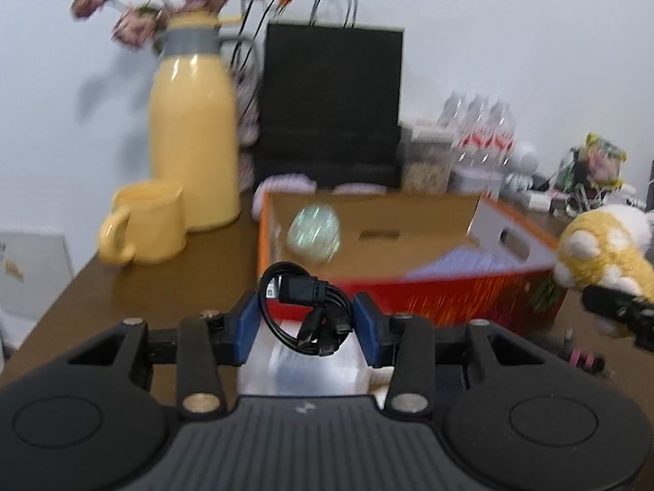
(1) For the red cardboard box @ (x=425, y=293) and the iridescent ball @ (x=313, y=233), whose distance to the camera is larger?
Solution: The iridescent ball sits farther back.
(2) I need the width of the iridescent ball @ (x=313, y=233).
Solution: Around 0.062m across.
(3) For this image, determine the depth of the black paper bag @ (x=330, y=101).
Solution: Roughly 0.604m from the viewpoint.
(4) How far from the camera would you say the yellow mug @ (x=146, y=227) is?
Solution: Somewhere near 0.388m.
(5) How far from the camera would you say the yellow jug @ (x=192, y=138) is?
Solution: 0.453m or so.
